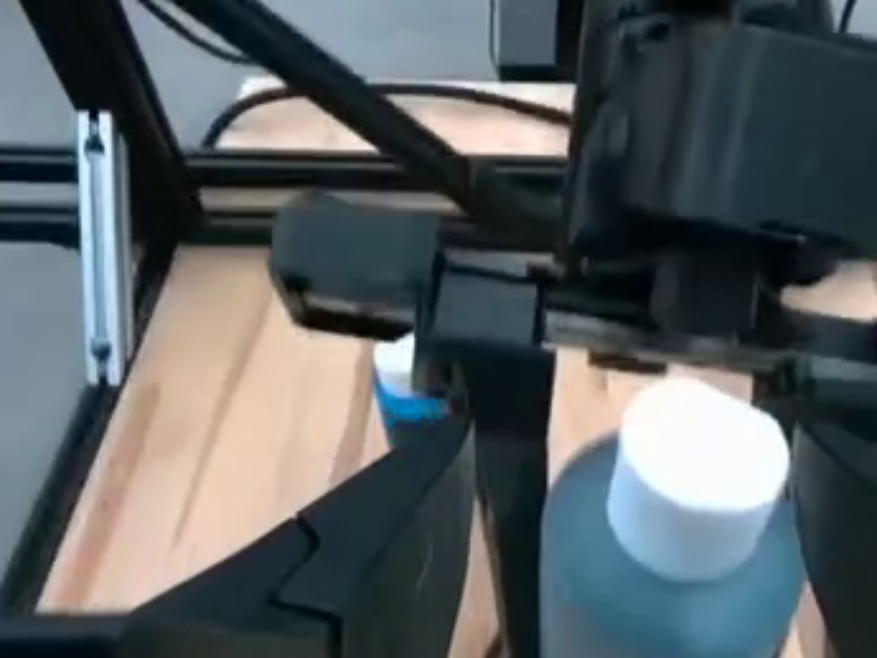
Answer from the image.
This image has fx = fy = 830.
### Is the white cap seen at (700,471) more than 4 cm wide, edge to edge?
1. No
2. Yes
1

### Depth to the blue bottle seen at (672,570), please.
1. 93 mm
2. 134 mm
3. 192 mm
2

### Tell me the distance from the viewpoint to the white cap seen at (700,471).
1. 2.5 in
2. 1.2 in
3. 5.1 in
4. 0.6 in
3

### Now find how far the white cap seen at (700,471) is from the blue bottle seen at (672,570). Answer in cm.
1.8 cm

